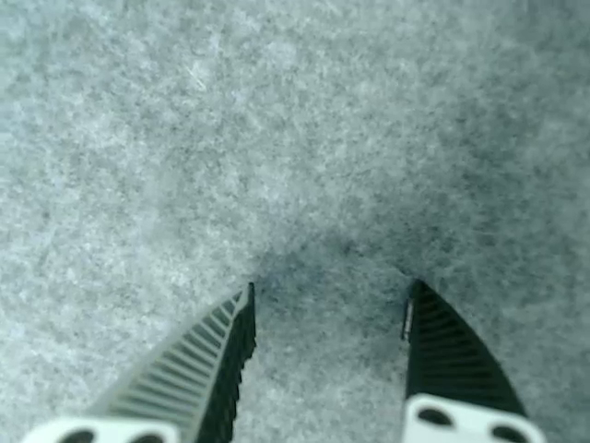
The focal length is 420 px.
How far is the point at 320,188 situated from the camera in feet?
0.377

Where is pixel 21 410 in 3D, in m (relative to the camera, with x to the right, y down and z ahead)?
(-0.088, 0.065, 0.140)

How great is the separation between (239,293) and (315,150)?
0.142ft

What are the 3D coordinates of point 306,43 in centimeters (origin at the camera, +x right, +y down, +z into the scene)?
(0.5, -4.3, 10.6)

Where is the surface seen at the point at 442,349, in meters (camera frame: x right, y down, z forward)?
(0.036, 0.030, 0.095)

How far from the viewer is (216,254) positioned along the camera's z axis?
0.399 ft

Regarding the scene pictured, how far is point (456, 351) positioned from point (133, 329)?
92 mm

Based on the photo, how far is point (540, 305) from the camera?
0.119 meters

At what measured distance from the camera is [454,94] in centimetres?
10.7

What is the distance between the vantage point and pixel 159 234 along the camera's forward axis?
0.397 feet

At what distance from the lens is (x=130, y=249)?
12.3cm

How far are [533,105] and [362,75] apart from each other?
0.044 m

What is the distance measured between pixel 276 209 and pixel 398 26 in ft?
0.183

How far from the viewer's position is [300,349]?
0.420ft

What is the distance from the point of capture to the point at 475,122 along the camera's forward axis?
10.8 cm

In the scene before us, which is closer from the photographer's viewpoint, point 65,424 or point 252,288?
point 65,424

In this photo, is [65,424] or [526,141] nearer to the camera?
[65,424]

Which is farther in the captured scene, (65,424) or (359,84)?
(359,84)

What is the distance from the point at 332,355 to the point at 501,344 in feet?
0.161

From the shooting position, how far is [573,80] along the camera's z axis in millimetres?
104

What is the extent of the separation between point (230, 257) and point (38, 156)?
6.0 centimetres
